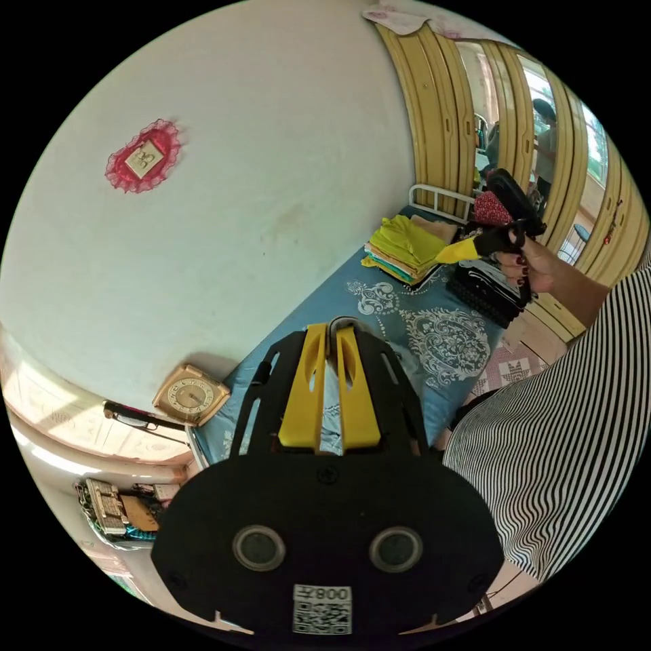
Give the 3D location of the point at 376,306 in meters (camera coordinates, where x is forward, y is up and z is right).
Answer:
(1.290, 0.176, 0.337)

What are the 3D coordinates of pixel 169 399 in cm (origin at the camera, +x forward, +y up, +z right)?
(100.5, -47.2, -111.3)

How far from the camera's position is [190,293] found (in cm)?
84.9

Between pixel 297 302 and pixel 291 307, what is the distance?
0.205ft

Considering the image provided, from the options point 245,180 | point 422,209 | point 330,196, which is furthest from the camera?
point 422,209

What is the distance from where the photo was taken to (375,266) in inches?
56.36

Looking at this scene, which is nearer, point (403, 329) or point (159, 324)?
point (159, 324)

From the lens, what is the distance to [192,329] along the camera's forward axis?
3.169ft

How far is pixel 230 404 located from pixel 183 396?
356 millimetres

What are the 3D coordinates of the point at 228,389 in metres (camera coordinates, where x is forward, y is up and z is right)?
(1.236, -0.421, -0.726)

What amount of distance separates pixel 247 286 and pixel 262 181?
0.604 m

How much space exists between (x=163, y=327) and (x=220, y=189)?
77.6 centimetres

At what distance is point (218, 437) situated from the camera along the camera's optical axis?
114.8cm

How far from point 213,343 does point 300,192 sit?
3.536 feet

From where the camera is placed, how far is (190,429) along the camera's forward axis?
1147 mm

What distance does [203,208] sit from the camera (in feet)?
2.150

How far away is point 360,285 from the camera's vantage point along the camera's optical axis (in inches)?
54.78

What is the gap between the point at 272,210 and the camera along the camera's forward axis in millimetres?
893

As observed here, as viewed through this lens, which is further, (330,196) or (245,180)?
(330,196)

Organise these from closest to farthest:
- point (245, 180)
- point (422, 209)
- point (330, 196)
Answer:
point (245, 180) < point (330, 196) < point (422, 209)

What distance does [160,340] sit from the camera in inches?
32.88

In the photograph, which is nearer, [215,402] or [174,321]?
[174,321]

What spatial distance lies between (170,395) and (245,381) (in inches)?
22.35
